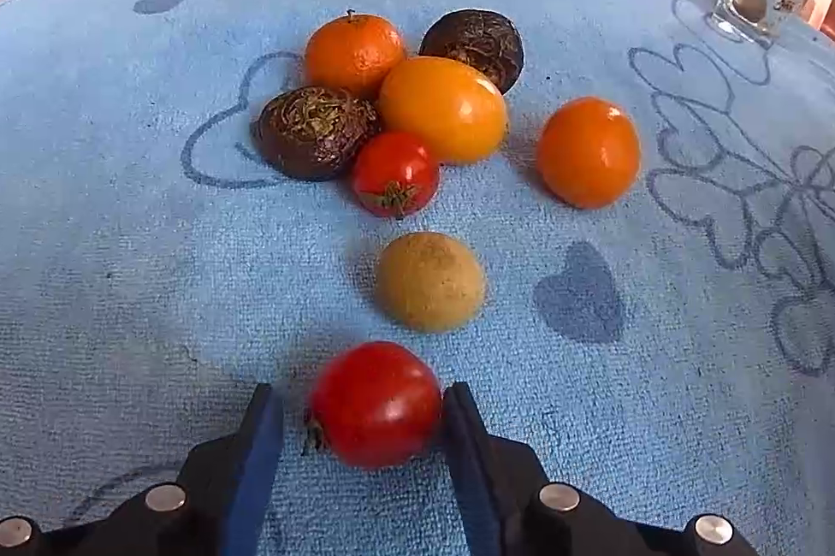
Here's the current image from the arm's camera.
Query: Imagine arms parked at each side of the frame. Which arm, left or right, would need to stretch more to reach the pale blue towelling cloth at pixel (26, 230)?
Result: right
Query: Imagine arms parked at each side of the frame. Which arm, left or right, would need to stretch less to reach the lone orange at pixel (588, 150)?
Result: right
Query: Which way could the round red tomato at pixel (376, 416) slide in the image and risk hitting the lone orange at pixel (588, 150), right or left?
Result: right
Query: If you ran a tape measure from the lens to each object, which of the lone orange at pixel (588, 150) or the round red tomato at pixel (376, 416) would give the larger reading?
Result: the lone orange
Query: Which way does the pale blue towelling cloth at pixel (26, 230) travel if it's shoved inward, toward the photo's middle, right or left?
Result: right
